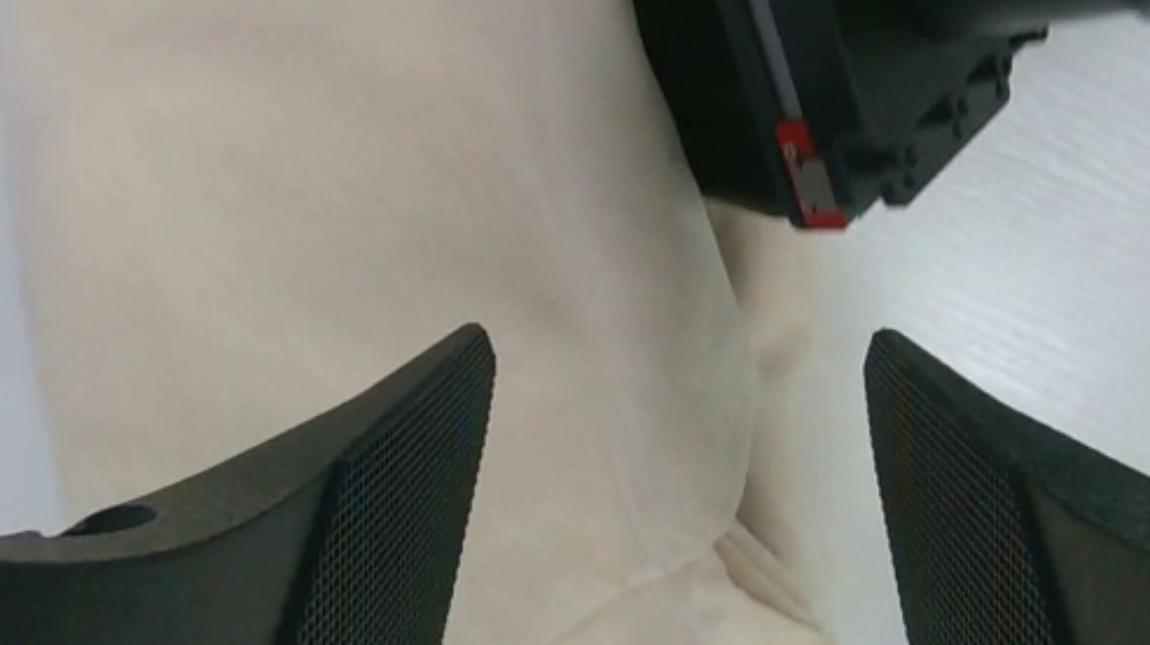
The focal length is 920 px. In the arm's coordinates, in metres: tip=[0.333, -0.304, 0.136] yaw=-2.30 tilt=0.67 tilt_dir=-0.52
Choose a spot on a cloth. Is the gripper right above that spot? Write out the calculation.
Cloth: at (333, 101)
Going straight down, the gripper lands at: (746, 218)
Error right in the image ≈ -0.122 m
Error up in the image ≈ 0.032 m
Image right, in the arm's axes = (cos(yaw), sin(yaw)) = (cos(-2.30), sin(-2.30)) = (-0.666, -0.746)
Image up, in the arm's axes = (-sin(yaw), cos(yaw)) = (0.746, -0.666)
Move = error right × image right + error up × image up = -0.122 × (-0.666, -0.746) + 0.032 × (0.746, -0.666) = (0.105, 0.070) m
Target = tip + move = (0.333, -0.304) + (0.105, 0.070) = (0.438, -0.234) m
Length of the move = √(0.105² + 0.070²) = 0.126 m
Lined up (within 0.02 m)? 0.126 ≥ 0.02, so no
